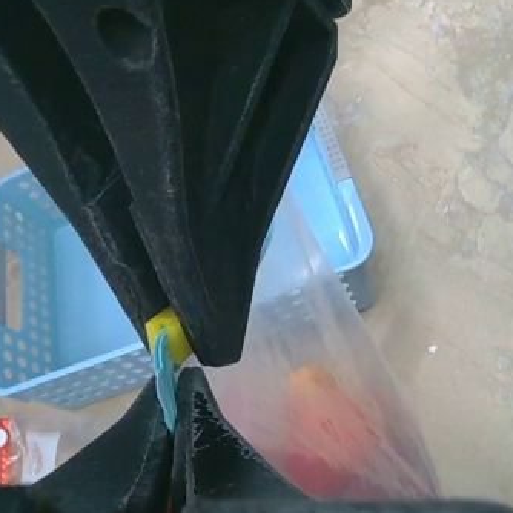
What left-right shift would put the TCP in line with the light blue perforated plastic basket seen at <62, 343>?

The left/right gap between the gripper fingers and the light blue perforated plastic basket seen at <62, 343> measures 12.3 centimetres left.

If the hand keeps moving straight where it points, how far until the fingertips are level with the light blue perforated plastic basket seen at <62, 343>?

The approach depth from the fingertips to the light blue perforated plastic basket seen at <62, 343> is about 23.5 centimetres.

